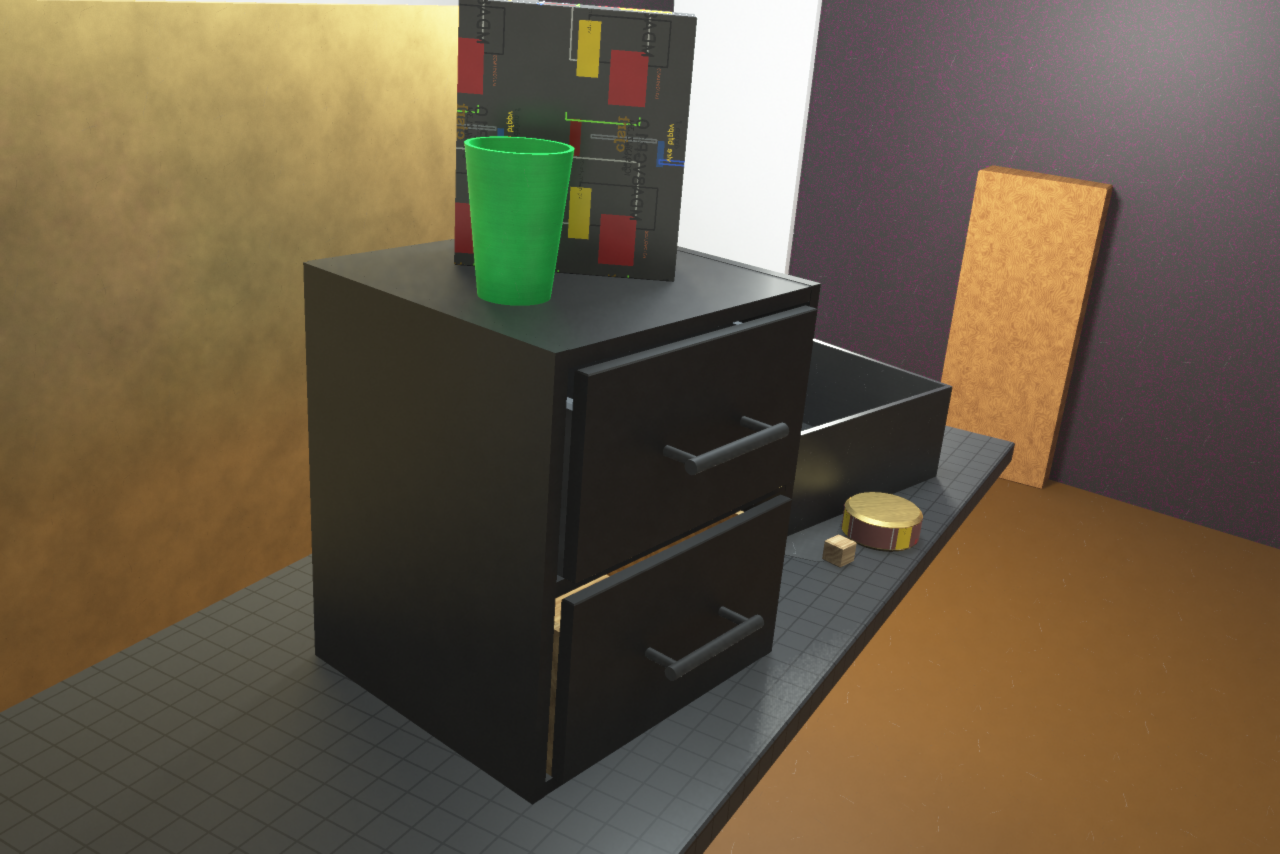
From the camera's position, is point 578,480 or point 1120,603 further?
point 1120,603

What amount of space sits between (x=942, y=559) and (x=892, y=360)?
0.95 meters

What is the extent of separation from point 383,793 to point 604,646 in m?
0.19

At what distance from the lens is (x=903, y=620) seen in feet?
8.93

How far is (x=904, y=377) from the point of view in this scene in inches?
58.09

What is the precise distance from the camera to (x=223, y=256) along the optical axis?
4.275 feet

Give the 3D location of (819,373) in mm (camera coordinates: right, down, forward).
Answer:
(239, -71, 1574)

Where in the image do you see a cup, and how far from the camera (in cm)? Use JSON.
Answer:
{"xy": [516, 215], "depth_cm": 78.9}

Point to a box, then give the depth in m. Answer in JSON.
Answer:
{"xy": [592, 107], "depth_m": 0.866}

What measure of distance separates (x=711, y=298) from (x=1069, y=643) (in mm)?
2111

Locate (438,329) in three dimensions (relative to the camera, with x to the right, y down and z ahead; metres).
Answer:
(-0.136, -0.066, 0.796)

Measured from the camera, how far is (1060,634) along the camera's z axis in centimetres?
271.6

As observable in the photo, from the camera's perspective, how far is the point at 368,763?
2.888ft

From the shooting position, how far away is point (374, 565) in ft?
3.00

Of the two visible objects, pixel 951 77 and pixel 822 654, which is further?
pixel 951 77

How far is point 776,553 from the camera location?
0.99 metres

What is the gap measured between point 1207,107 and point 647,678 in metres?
2.82

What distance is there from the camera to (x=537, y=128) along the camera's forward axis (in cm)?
87.2
